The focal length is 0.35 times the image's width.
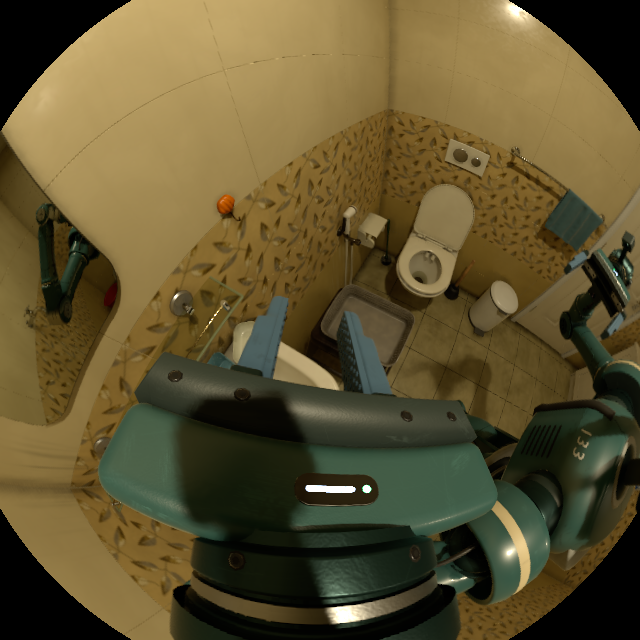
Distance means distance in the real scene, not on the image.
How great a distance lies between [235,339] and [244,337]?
0.033m

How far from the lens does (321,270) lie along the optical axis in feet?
3.483

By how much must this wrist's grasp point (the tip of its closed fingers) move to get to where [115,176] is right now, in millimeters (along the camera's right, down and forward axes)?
(-297, -209, 27)

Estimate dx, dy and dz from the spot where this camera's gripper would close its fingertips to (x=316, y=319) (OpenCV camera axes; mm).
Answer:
(-17, -1, 1197)

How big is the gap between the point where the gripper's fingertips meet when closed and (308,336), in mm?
1220

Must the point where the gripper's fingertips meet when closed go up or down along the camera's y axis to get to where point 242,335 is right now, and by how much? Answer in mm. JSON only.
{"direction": "down", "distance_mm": 51}

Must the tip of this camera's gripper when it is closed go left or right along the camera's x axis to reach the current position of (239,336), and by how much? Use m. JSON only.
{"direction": "left", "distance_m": 0.249}

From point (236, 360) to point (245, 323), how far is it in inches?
4.64

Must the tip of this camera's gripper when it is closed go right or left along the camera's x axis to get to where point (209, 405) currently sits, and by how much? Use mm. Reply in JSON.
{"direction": "left", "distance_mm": 24}

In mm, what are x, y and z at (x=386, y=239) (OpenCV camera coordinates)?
(526, -637, 1641)

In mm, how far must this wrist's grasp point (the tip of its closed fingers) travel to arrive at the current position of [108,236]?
357

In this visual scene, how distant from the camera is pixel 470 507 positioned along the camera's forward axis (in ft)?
0.115

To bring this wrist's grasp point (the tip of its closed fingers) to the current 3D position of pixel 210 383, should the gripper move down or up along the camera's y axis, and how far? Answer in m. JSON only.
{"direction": "down", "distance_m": 0.020}

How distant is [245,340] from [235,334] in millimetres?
37

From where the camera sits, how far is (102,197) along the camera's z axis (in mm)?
179

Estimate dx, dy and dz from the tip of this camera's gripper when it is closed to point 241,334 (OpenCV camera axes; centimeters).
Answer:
(-24.5, 4.8, 52.7)

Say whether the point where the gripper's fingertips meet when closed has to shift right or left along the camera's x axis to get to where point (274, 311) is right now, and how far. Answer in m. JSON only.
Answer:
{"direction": "left", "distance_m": 0.021}

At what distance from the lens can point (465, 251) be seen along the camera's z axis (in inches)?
49.71

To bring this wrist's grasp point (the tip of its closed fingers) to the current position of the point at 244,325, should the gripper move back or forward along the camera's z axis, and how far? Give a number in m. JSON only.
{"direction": "forward", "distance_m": 0.521}

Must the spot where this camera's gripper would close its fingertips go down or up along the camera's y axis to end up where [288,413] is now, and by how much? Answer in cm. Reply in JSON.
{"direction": "down", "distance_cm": 2.7}
